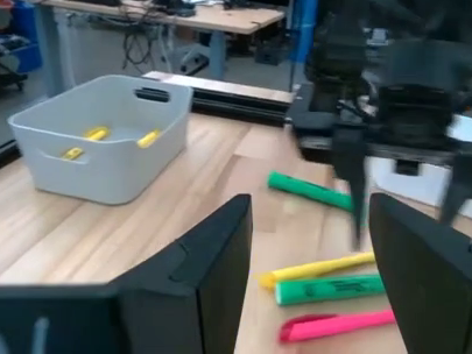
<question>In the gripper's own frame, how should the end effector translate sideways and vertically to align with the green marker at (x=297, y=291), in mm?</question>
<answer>5 millimeters right and 166 millimeters down</answer>
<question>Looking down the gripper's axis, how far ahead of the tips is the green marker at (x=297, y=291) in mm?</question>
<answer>159 millimeters</answer>
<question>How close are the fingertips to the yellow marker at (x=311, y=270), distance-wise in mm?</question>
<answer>252 millimeters</answer>
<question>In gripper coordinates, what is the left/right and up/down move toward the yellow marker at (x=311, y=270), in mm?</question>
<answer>19 millimeters right and 167 millimeters down</answer>
